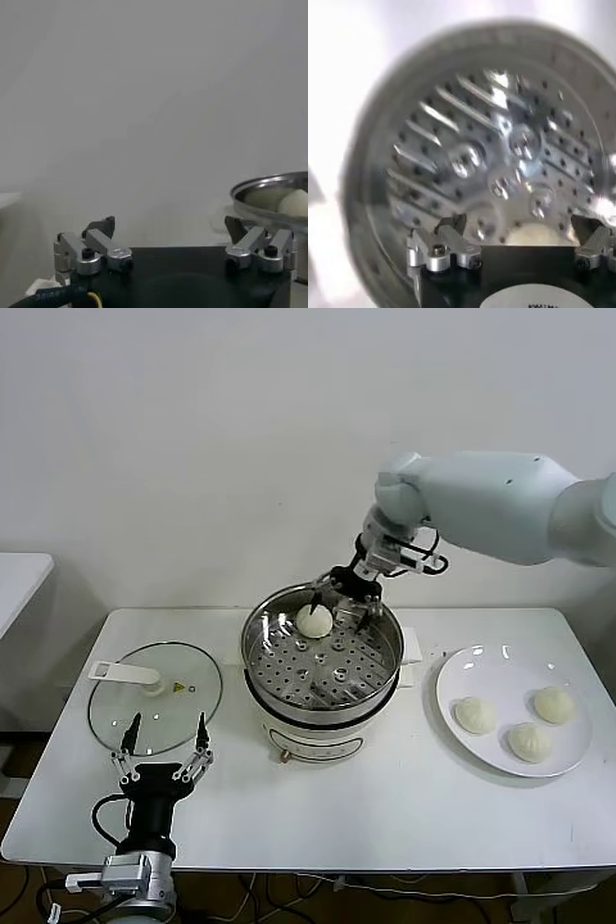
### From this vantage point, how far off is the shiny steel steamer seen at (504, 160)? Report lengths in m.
In camera coordinates, the shiny steel steamer seen at (504, 160) has a depth of 0.307 metres.

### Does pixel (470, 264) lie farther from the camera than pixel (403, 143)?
no

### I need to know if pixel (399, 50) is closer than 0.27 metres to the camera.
no

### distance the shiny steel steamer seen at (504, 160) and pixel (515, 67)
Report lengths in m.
Measured point to point, the shiny steel steamer seen at (504, 160) and pixel (515, 67) are 0.106 metres apart.

